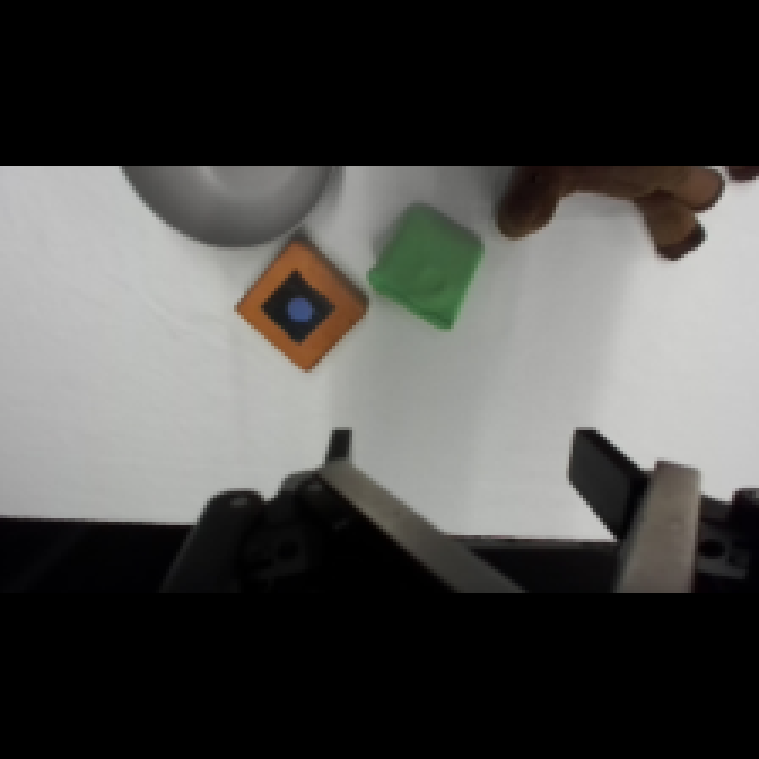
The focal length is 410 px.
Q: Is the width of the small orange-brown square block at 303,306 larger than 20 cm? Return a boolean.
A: false
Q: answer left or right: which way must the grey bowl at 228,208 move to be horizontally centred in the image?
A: right
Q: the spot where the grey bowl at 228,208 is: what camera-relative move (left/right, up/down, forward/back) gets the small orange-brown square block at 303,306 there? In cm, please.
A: left 6.7 cm, then up 8.8 cm, then back 0.7 cm
